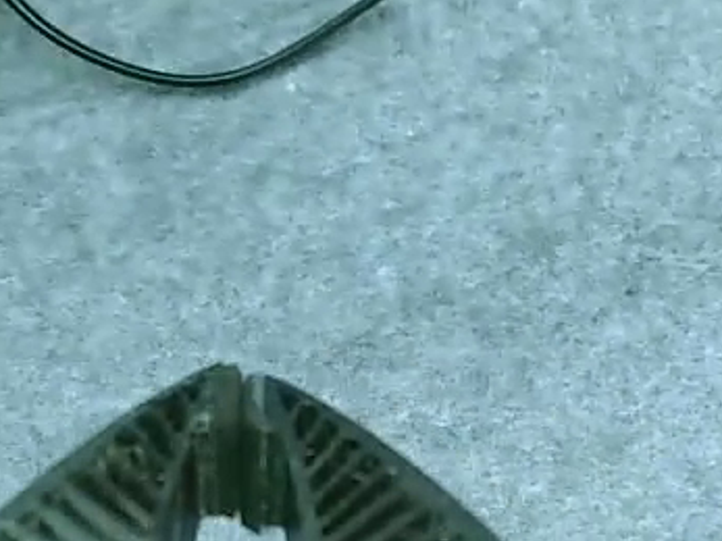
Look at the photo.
Pixel (585, 521) appears at a camera distance of 263 mm.
In camera coordinates, pixel (342, 7) has a depth of 248 mm.
From the lens, pixel (275, 502) is about 114 mm away.
The z-distance from the camera to pixel (80, 277) is 261 mm.
The depth at pixel (614, 510) is 262 mm.
Pixel (371, 55) lies at roughly 249 mm from the camera.
The camera is separated from pixel (30, 358) by 266 mm.
